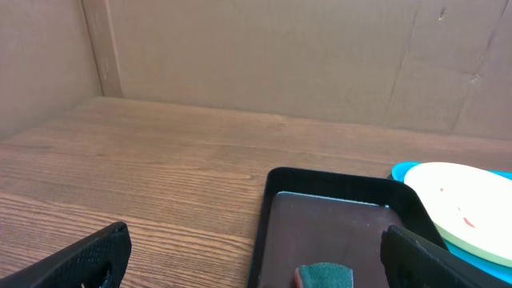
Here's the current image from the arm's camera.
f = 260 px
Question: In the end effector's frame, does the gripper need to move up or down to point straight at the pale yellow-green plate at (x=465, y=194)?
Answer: down

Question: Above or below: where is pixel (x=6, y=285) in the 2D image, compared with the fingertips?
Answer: below

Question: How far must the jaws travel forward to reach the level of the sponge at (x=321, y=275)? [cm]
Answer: 8.9 cm

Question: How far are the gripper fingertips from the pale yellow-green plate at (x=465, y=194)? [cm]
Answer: 41.6 cm

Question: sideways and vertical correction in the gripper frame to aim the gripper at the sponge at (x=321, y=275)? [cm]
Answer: 6.0 cm right / 13.9 cm down

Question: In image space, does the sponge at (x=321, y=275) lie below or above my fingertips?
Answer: below

